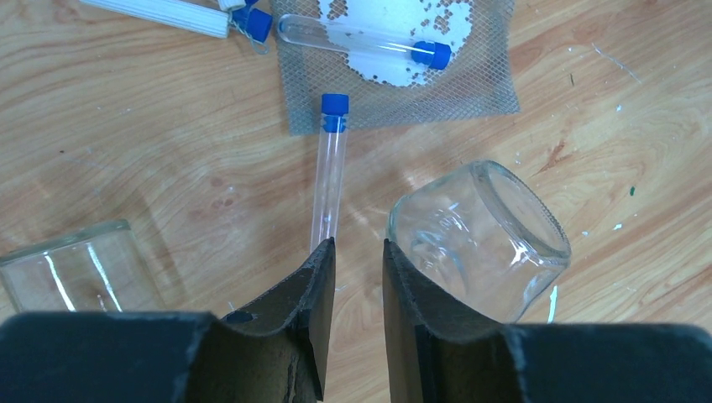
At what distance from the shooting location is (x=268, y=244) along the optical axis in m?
0.188

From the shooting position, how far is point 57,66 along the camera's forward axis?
156 mm

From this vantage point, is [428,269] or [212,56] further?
[428,269]

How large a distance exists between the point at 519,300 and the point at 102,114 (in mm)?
249

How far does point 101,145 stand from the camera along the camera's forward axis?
16.4cm

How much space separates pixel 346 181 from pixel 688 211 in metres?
0.245

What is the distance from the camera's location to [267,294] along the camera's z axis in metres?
0.091

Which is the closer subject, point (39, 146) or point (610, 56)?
point (39, 146)

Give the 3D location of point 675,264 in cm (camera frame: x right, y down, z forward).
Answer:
(22.3, 4.2, 25.6)

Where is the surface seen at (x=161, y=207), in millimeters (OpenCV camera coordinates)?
(-97, 1, 174)

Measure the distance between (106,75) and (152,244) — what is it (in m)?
0.079

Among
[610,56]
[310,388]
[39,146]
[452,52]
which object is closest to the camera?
[310,388]

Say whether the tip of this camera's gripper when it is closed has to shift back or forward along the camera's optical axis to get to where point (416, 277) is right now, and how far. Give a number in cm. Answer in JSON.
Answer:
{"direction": "back", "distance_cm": 4.7}

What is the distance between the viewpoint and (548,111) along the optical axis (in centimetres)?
21.4

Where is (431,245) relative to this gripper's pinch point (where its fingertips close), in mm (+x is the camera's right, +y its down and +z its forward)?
(40, 6, 58)

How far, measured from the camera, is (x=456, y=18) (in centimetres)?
19.1

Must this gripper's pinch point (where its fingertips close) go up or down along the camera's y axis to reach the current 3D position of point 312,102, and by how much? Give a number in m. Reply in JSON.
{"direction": "up", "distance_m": 0.067}

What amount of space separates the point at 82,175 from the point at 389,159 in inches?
5.75

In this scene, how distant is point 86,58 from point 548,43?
23.6cm

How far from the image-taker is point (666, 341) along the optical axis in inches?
1.31

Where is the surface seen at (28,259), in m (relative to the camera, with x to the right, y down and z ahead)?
(-0.151, 0.024, 0.162)

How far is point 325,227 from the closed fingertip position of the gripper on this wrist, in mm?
44

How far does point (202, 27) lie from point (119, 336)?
15.3 cm

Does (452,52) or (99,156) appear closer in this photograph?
(99,156)

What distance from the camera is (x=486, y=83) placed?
0.202 m

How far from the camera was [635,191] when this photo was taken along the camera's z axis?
238 mm

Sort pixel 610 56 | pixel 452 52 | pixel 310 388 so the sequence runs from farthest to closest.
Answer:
pixel 610 56 → pixel 452 52 → pixel 310 388
